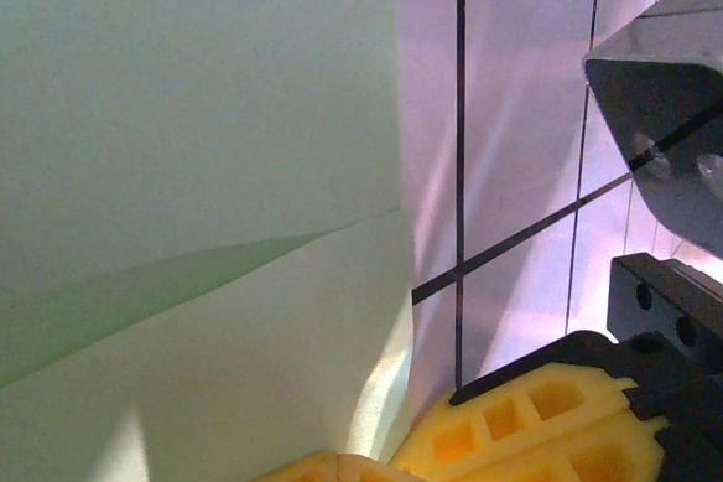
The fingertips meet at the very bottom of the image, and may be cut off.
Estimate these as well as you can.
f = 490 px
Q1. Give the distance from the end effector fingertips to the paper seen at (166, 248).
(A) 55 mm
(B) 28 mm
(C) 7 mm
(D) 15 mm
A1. (A) 55 mm

